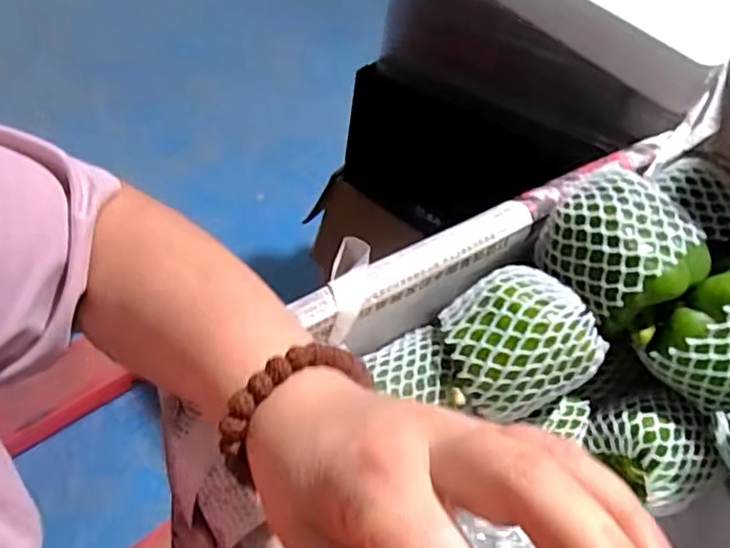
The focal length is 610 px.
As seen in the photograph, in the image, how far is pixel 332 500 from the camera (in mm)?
180

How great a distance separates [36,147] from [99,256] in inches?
2.61

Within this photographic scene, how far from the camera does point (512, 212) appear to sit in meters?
0.48

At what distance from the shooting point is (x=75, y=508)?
138.6 cm

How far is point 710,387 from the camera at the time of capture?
0.46 meters

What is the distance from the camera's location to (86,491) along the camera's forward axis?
139.8cm

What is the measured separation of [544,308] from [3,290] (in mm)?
334

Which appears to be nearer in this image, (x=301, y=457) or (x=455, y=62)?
(x=301, y=457)

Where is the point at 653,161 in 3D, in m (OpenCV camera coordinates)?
(0.257, -0.100, 0.551)

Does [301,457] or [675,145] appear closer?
[301,457]

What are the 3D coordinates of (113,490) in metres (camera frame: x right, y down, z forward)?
(-0.587, 0.503, 1.413)

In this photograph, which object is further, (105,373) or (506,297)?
(105,373)

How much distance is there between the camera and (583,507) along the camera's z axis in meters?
0.15

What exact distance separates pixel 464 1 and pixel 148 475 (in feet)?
4.01

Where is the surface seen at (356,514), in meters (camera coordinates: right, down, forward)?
(-0.002, 0.068, 0.172)

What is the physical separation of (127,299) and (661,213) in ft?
1.24

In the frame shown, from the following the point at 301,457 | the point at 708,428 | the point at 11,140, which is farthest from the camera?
the point at 708,428

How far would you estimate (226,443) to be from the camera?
23.0 centimetres

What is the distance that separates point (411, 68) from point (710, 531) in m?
0.73

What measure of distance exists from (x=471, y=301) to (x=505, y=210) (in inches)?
3.13

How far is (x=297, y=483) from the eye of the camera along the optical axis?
7.54 inches

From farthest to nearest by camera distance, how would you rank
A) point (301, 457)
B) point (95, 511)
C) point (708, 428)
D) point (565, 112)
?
point (95, 511) > point (565, 112) > point (708, 428) > point (301, 457)

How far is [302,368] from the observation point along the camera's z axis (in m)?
0.24
